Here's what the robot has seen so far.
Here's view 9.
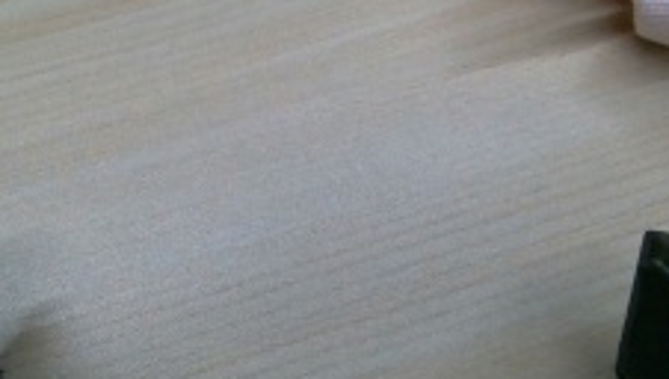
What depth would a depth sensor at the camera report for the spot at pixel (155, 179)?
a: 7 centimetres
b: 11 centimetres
b
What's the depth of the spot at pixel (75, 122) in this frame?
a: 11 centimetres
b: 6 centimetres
a
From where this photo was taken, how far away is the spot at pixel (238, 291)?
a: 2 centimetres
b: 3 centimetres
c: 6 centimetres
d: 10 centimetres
d
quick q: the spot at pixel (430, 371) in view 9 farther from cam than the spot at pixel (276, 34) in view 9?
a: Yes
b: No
b
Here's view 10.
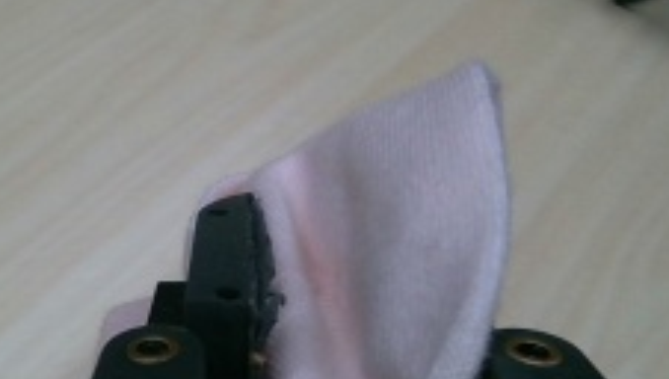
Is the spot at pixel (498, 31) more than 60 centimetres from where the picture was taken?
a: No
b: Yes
a
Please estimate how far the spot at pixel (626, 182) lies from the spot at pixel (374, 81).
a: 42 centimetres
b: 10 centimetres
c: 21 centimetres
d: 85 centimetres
b
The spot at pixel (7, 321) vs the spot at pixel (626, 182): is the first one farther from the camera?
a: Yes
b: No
b
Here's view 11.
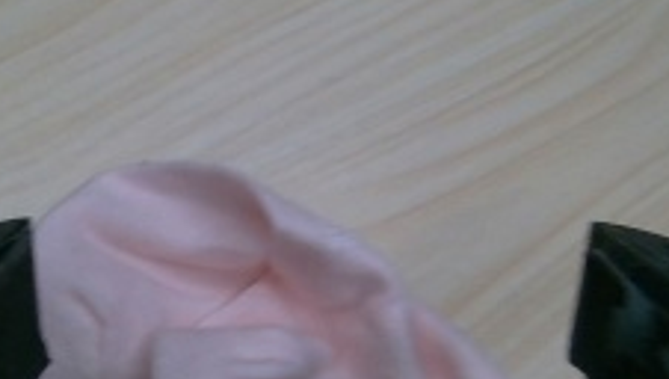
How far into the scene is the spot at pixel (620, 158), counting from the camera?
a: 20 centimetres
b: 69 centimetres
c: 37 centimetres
a
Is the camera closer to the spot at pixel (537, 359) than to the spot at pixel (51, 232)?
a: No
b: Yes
a
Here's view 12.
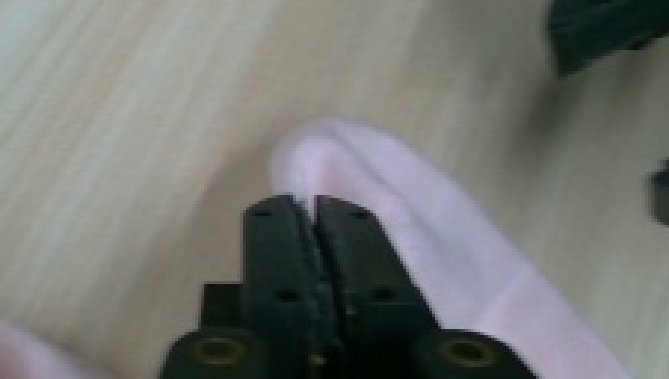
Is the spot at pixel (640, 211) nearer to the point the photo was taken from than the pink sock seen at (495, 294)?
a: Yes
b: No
b
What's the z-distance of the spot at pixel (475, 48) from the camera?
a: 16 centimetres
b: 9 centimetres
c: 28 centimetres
a
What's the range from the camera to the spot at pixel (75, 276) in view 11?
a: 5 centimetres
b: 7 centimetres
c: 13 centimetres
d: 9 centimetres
c
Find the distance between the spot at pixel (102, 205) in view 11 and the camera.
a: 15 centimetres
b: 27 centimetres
a
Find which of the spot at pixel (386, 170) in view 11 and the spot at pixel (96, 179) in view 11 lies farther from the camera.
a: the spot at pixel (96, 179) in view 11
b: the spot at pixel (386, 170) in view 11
b
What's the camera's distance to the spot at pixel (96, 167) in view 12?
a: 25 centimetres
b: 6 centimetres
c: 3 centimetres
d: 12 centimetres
d
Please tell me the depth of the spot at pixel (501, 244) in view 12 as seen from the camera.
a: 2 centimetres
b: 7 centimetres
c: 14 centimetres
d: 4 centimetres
c
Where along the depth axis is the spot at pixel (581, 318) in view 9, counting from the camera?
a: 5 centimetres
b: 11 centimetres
b
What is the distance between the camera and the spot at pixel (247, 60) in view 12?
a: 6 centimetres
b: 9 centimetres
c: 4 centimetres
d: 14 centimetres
d
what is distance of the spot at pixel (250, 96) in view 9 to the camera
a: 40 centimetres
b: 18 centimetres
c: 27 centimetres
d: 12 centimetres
d
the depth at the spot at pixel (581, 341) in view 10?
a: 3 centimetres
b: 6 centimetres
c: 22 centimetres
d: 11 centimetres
c
